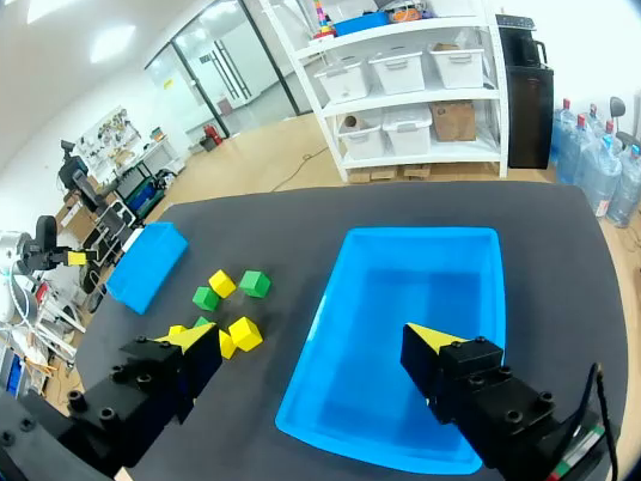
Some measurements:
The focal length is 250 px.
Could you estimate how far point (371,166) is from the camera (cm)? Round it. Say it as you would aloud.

One hundred seventy-two centimetres.

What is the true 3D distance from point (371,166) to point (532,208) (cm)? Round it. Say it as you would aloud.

One hundred fifty-one centimetres.

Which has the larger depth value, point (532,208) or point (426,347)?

Point (532,208).

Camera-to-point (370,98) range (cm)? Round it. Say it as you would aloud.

One hundred twenty-seven centimetres.

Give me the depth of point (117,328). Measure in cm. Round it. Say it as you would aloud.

Forty-seven centimetres.

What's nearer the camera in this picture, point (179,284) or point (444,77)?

Point (179,284).

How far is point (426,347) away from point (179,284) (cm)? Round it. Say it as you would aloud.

Fifty-three centimetres.

